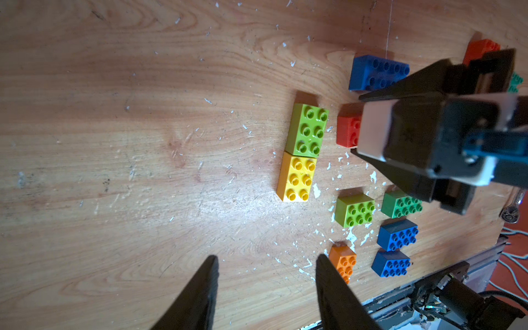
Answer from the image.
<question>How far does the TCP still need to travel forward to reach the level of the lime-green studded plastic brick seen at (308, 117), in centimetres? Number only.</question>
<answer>11.9</answer>
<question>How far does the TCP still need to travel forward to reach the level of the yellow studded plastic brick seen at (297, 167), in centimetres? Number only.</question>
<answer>10.7</answer>
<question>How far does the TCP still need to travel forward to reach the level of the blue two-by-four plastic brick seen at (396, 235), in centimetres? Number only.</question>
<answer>14.7</answer>
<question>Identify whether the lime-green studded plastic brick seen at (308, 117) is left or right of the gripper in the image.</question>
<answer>right</answer>
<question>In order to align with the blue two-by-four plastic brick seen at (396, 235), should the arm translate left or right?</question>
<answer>right</answer>
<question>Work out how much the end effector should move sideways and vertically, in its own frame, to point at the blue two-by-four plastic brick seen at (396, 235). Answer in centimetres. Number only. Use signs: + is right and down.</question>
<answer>20.6, 14.3</answer>
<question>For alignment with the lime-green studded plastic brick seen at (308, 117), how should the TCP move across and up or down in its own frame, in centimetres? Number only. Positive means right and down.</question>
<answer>4.2, -4.1</answer>
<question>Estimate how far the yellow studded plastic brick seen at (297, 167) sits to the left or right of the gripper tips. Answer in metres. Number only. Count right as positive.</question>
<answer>0.033</answer>
